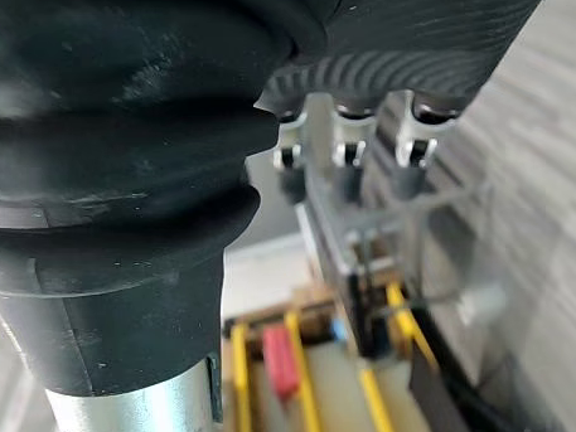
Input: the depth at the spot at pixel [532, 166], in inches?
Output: 46.8
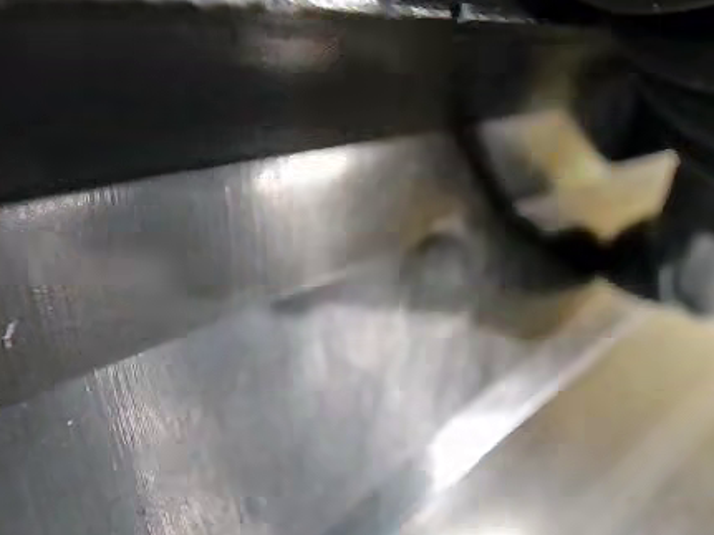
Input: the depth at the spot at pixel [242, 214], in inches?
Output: 2.8
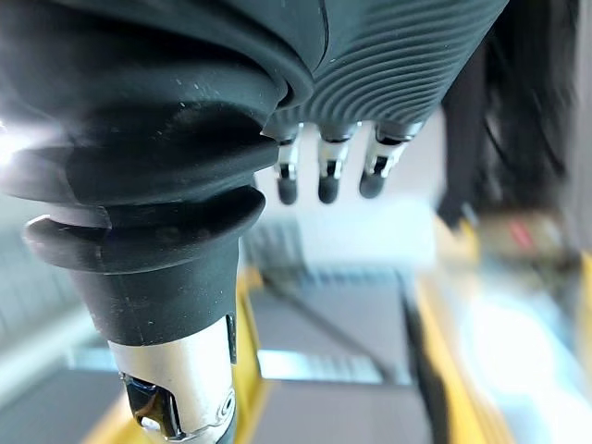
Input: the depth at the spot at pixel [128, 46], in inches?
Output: 1.5
